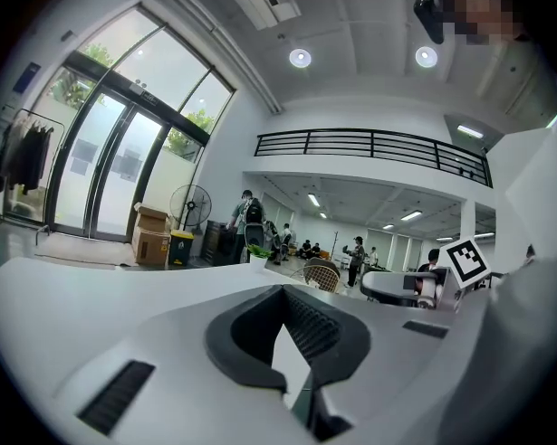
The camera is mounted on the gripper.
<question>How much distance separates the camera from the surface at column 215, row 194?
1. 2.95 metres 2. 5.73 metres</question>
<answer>1.</answer>
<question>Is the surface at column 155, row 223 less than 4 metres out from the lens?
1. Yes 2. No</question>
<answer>1.</answer>
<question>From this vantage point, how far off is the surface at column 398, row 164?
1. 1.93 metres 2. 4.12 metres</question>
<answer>1.</answer>
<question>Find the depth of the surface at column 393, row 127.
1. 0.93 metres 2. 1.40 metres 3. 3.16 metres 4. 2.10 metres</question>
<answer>4.</answer>
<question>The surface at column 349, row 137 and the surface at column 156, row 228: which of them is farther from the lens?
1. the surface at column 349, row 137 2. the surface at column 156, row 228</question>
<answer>1.</answer>
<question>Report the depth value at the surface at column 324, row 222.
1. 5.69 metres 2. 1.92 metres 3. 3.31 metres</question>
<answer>1.</answer>
